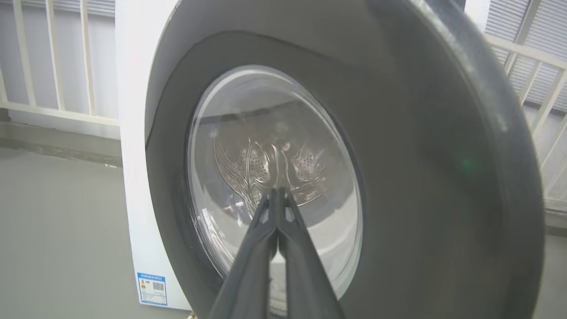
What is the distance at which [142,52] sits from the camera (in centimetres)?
33.0

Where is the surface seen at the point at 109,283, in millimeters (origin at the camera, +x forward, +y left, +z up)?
(564, 460, -344)

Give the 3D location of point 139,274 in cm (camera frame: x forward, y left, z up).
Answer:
(47.5, 31.6, -26.5)

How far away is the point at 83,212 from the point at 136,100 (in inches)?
28.65

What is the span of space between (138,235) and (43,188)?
0.824 m

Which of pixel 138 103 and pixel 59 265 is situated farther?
pixel 59 265

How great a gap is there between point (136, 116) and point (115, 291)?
495 mm

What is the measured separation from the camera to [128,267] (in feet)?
2.022

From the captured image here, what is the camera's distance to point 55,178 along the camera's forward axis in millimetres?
918

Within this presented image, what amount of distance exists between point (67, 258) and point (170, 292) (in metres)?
0.385

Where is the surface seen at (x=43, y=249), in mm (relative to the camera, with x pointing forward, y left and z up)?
(613, 712, -282)

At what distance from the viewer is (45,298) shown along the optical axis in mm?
492

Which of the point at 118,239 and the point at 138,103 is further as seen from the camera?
the point at 118,239

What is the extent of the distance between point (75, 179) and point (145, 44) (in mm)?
920

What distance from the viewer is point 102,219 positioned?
781 mm

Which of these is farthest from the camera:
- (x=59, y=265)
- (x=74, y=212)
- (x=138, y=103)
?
(x=74, y=212)

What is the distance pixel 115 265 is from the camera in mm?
620

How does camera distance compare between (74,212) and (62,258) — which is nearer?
(62,258)

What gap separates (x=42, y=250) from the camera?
61.0 cm

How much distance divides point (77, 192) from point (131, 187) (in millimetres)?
726

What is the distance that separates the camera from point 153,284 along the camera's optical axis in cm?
48.4

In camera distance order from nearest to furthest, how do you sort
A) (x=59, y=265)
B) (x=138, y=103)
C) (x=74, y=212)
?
(x=138, y=103)
(x=59, y=265)
(x=74, y=212)

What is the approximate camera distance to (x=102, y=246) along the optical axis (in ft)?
2.196
